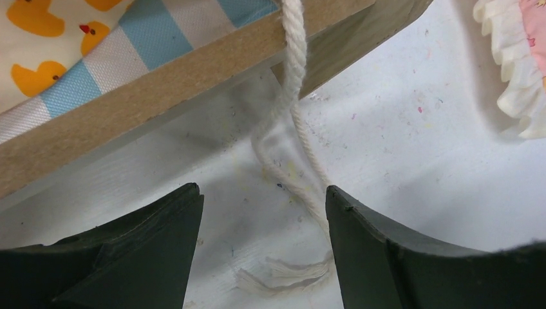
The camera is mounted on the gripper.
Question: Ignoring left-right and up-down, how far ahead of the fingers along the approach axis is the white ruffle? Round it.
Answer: 4 inches

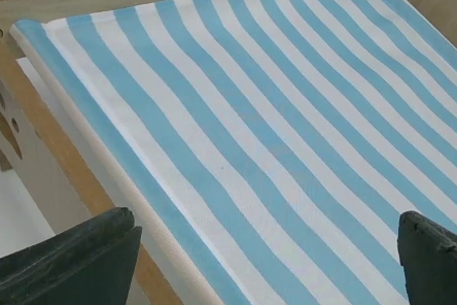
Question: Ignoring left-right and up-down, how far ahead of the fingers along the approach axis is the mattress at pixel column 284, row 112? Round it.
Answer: 8 inches

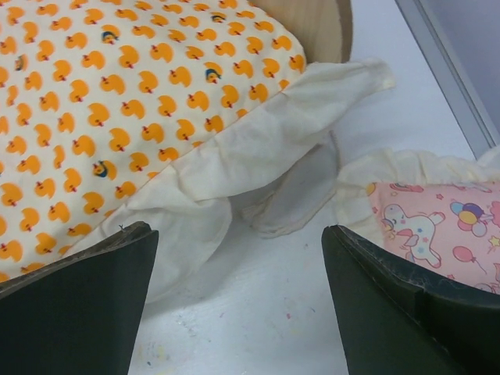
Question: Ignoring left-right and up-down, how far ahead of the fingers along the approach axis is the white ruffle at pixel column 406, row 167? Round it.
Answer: 6 inches

